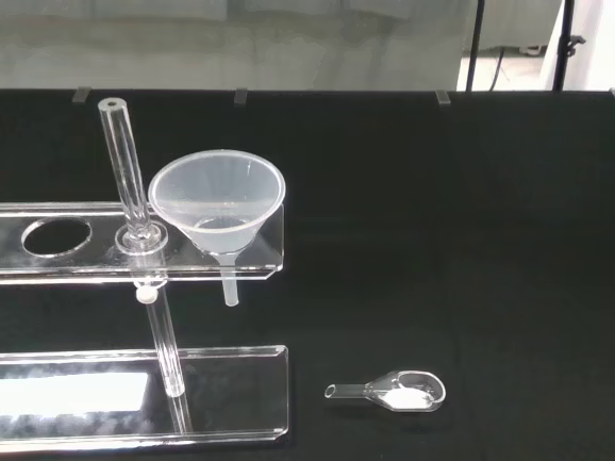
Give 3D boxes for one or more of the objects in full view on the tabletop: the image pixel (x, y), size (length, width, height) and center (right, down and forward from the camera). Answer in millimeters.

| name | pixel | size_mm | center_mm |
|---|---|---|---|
| clear glass scoop | [404, 391] | [106, 28, 21] | [69, 144, 568] |

